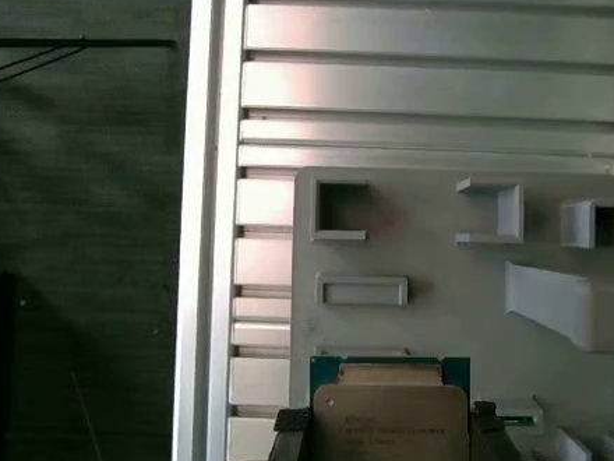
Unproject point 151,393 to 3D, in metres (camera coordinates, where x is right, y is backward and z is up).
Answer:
(-0.338, -1.255, -0.355)

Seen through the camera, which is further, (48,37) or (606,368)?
(48,37)

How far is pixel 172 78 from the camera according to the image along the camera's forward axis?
1.267 m

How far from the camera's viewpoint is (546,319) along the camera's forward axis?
28.8 cm

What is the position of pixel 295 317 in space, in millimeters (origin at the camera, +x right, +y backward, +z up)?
(-7, -367, -57)

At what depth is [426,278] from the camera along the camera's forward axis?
14.20 inches

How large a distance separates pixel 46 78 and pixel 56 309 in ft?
1.706

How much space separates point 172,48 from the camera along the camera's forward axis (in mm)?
1267

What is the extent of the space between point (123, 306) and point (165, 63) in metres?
0.550

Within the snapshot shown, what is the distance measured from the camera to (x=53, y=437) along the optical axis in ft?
4.165

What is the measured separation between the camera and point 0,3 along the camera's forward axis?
1.316 m

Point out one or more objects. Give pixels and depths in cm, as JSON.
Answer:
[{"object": "grey holder tray", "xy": [443, 292], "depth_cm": 36.0}, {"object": "cpu", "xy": [390, 456], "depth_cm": 15.0}]

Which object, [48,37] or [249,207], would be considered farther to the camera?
[48,37]

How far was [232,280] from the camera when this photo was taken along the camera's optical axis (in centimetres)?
38.2

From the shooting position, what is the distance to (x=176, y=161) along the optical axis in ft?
4.146

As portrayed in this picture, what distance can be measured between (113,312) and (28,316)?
18.9cm

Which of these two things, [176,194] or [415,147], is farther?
[176,194]

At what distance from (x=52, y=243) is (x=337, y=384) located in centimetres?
126.6
